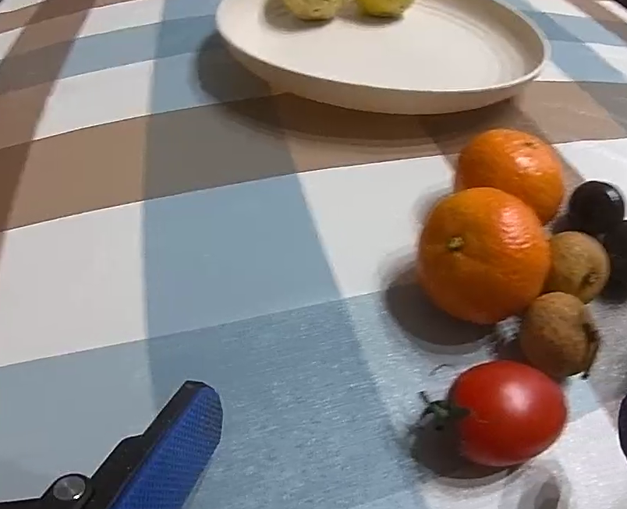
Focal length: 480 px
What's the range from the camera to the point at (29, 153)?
232 mm.

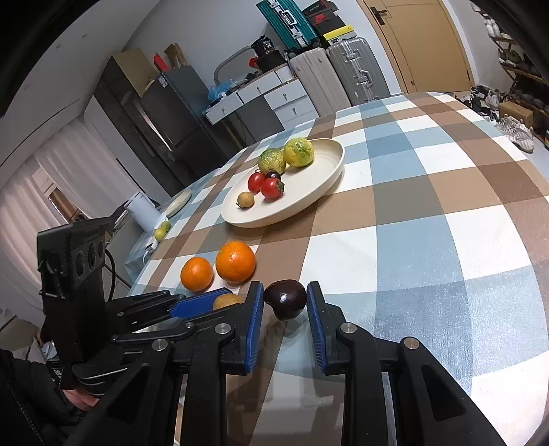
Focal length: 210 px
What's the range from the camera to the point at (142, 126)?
2209 mm.

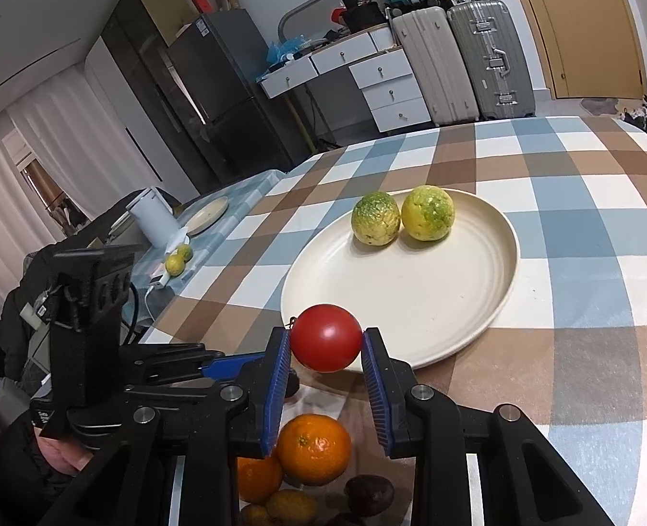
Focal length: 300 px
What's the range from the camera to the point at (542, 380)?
128 mm.

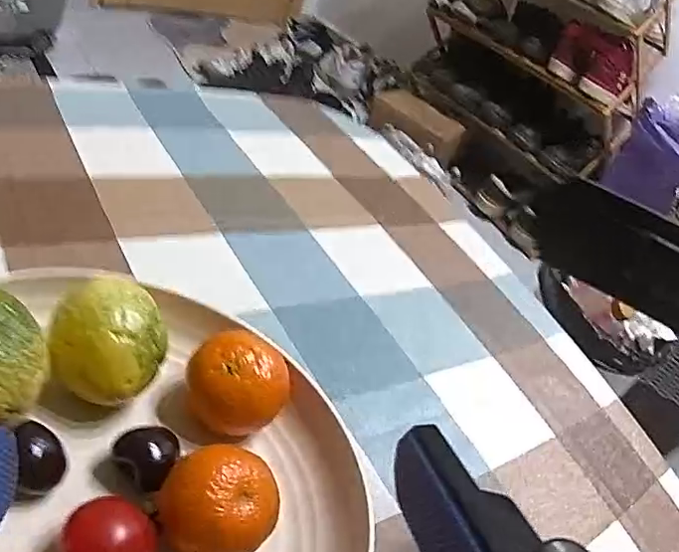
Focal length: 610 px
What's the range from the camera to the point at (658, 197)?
1350 mm.

